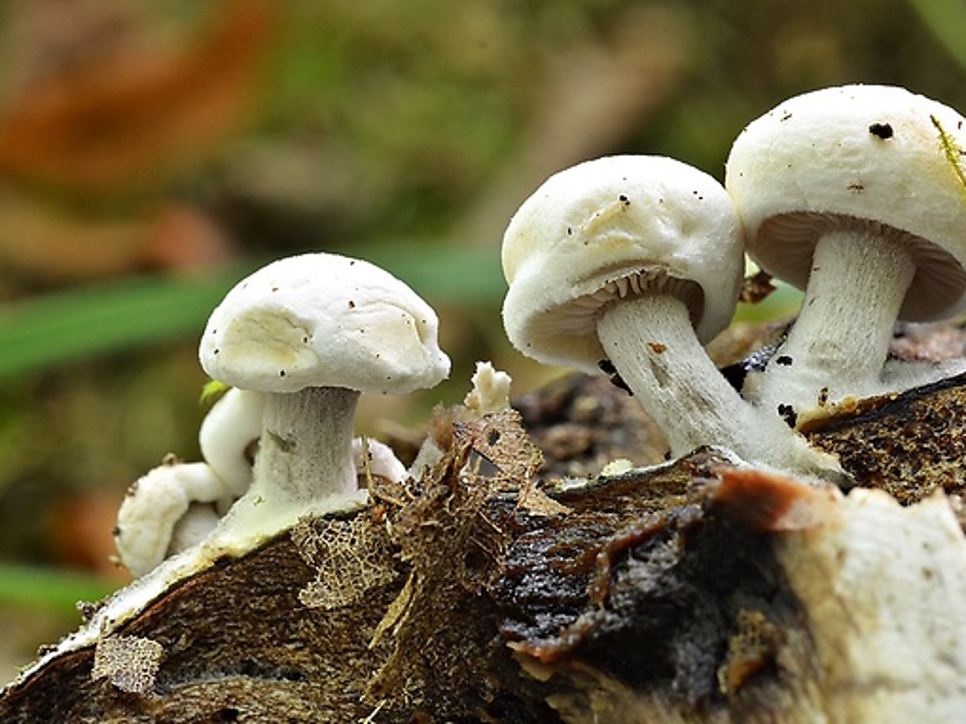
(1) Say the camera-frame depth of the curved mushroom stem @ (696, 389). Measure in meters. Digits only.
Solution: 0.155
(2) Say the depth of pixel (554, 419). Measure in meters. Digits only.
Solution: 0.205
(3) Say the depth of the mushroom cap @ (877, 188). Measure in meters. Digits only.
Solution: 0.147
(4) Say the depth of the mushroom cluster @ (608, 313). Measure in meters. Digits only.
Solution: 0.158
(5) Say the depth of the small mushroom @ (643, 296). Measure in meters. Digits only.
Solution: 0.157
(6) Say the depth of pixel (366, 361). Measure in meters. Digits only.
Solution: 0.145
